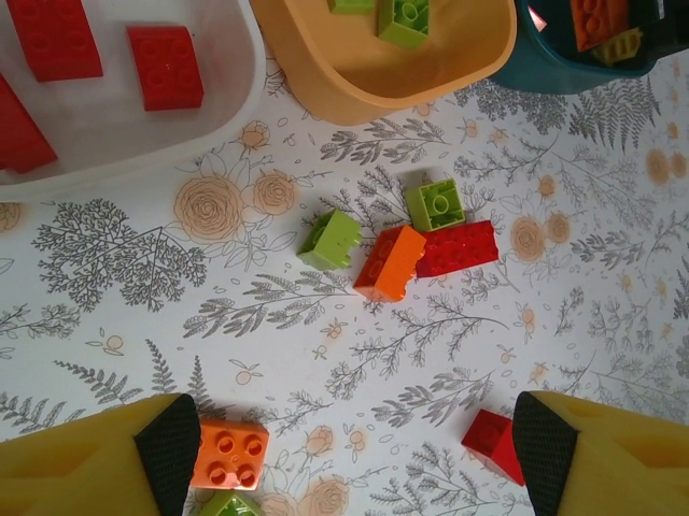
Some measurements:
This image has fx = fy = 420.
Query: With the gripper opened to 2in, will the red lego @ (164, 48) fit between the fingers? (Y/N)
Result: Y
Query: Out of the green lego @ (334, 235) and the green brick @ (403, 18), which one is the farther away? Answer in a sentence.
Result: I think the green brick.
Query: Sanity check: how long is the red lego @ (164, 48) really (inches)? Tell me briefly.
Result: Around 1.7in long.
